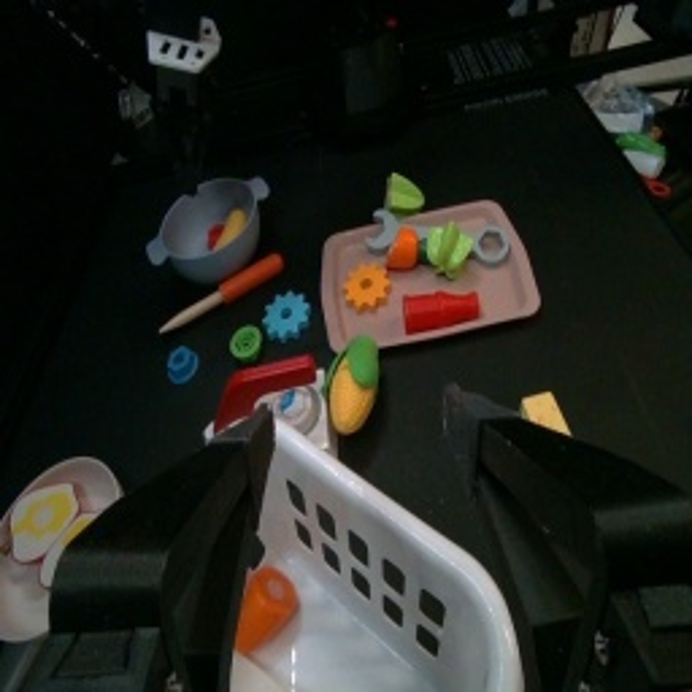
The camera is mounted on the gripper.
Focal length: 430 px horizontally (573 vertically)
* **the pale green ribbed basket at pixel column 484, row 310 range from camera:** Pale green ribbed basket not visible.
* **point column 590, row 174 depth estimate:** 55.1 cm.
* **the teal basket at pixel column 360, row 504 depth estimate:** Teal basket not found.
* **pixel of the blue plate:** Blue plate not found.
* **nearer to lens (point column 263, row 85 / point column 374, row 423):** Point column 374, row 423.
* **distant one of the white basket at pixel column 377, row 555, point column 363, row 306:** Point column 363, row 306.
